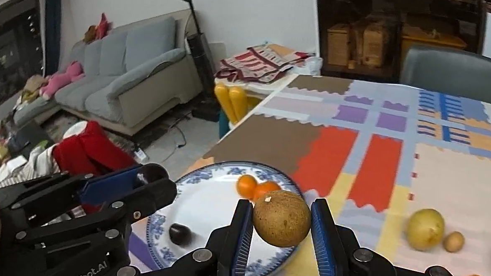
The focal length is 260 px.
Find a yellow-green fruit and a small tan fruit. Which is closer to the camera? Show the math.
Yellow-green fruit: pixel (424, 228), depth: about 23.7 cm
Small tan fruit: pixel (281, 218), depth: about 10.5 cm
Comparison: 10.5 < 23.7
Closer to the camera: small tan fruit
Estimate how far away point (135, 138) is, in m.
1.914
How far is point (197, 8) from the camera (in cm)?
183.4
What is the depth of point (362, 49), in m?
1.296
